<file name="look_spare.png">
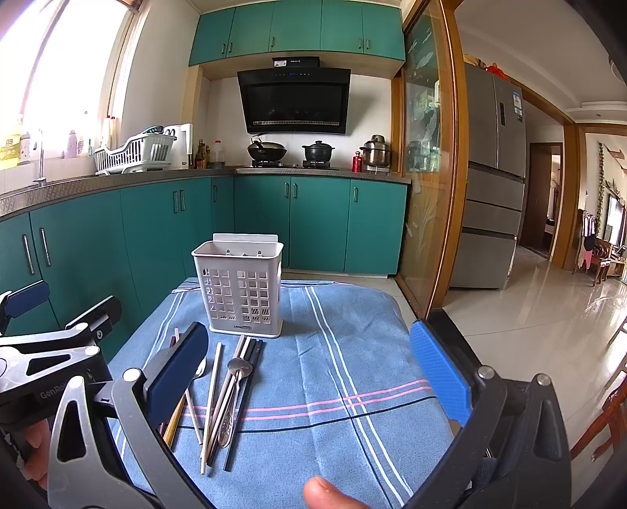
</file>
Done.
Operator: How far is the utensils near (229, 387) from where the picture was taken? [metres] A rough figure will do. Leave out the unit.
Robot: 0.29
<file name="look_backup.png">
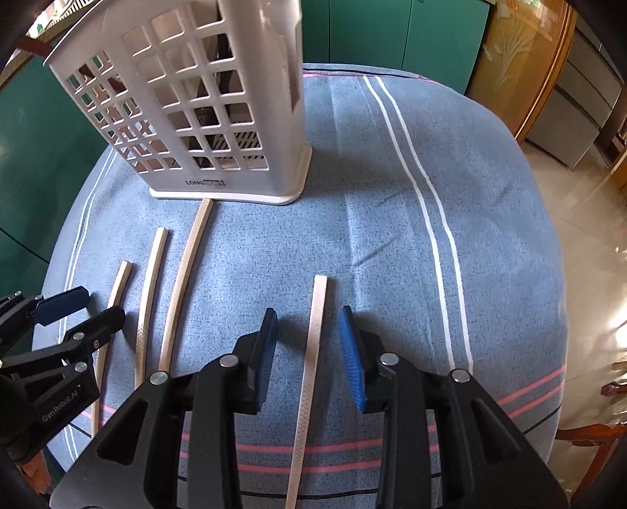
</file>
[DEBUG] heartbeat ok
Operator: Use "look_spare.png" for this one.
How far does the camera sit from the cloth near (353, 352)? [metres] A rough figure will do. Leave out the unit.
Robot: 0.38
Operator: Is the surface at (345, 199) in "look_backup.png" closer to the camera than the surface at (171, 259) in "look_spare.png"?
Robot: Yes.
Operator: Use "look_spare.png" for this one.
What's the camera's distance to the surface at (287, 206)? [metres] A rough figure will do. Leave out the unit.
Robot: 1.68
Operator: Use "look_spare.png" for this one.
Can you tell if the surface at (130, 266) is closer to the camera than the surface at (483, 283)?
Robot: Yes.
